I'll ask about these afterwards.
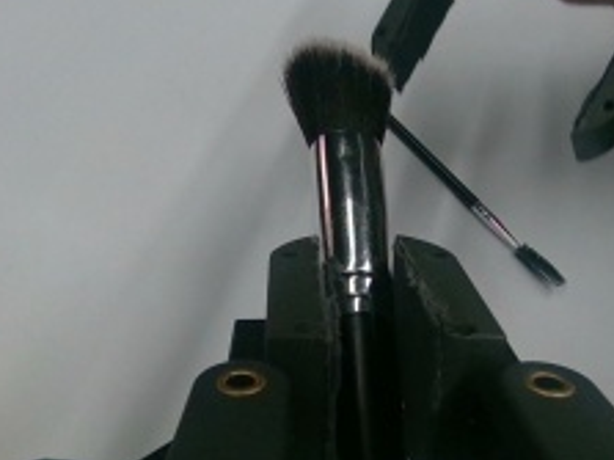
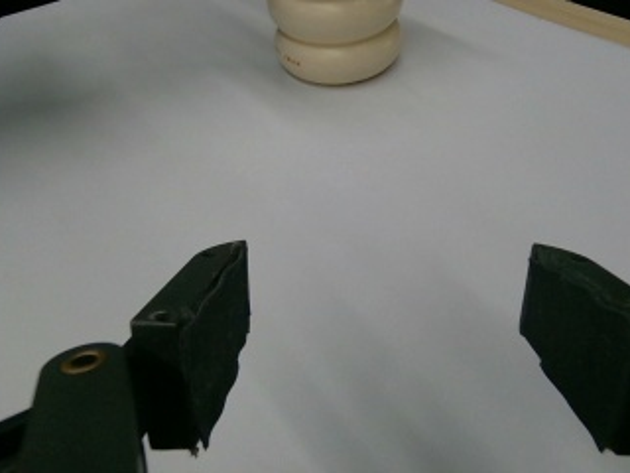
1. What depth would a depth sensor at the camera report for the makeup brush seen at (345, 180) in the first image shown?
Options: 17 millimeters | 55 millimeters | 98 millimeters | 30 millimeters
98 millimeters
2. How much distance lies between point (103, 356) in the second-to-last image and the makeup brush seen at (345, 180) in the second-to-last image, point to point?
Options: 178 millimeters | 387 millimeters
178 millimeters
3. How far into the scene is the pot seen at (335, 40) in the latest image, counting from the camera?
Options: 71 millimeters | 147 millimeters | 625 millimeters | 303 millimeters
303 millimeters
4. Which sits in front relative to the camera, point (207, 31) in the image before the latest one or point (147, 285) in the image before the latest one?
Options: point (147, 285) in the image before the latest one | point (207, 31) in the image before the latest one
point (147, 285) in the image before the latest one
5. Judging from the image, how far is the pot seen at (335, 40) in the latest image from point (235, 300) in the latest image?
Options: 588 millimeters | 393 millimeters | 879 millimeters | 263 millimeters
263 millimeters
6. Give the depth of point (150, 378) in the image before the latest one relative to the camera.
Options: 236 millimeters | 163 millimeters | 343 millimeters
236 millimeters
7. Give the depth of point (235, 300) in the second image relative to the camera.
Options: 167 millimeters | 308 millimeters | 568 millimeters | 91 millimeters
91 millimeters
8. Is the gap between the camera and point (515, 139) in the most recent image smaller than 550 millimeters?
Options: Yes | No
Yes
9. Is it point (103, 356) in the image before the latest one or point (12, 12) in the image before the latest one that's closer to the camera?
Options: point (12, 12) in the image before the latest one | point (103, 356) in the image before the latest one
point (103, 356) in the image before the latest one
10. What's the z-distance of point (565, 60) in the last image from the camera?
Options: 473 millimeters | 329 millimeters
329 millimeters
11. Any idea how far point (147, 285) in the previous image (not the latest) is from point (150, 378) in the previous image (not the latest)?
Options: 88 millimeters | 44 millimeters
44 millimeters
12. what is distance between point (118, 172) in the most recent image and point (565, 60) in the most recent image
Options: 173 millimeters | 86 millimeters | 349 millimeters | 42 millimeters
349 millimeters
